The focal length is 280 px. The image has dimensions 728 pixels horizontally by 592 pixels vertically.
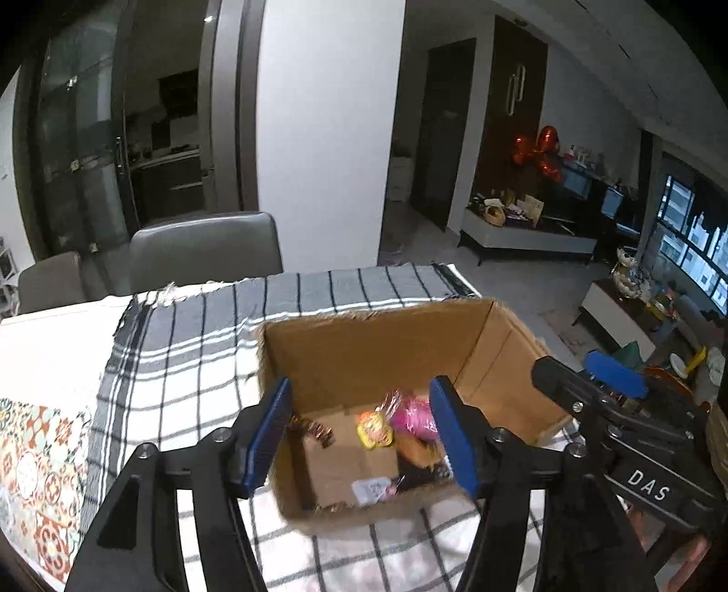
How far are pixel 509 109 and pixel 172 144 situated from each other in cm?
365.7

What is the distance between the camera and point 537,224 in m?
2.22

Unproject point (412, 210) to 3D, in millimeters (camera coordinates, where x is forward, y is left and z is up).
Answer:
(3210, -629, 1204)

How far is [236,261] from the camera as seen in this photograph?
54.4cm

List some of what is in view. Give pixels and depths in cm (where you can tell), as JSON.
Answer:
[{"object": "pink packet", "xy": [412, 417], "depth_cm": 27.2}, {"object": "black-and-white checked cloth", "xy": [182, 355], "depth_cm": 36.2}, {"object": "patterned mat", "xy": [41, 460]}, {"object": "open cardboard box", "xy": [378, 346], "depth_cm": 26.0}]

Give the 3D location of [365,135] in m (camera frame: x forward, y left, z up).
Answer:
(1.067, -0.020, 0.774)

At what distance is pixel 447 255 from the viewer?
2.32 metres

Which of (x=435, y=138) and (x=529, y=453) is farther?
(x=435, y=138)

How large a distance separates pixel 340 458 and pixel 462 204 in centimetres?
259.0

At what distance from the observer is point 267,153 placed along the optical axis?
1.01 meters

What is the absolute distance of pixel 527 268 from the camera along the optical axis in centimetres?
233.7

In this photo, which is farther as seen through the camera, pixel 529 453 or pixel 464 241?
pixel 464 241

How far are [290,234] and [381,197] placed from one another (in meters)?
0.48

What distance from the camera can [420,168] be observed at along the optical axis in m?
3.01

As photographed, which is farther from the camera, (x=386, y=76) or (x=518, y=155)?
(x=518, y=155)

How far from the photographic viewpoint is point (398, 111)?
9.191 feet

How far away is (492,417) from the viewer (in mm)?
286

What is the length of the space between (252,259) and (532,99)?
2.72 meters
